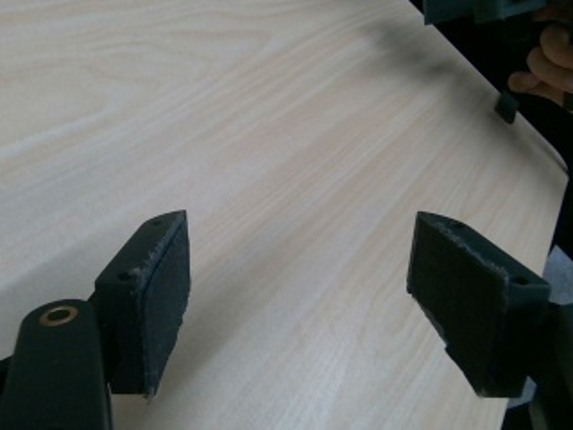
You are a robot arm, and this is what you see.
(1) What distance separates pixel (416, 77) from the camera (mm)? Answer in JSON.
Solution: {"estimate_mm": 314}
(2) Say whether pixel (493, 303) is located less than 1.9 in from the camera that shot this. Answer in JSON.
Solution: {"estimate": false}
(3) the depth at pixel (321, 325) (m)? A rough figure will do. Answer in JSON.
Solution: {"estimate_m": 0.17}
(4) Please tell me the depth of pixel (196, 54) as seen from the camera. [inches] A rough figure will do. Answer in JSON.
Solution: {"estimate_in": 8}
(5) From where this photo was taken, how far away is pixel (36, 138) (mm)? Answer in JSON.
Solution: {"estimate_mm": 144}
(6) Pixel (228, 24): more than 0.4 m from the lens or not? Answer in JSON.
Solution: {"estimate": false}
